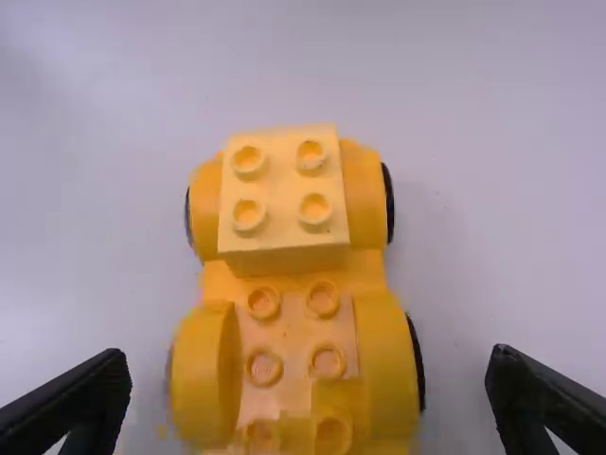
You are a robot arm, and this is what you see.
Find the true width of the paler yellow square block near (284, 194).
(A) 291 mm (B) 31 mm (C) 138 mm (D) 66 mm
(B) 31 mm
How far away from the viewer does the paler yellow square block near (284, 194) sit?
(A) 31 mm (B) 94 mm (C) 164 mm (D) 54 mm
(B) 94 mm
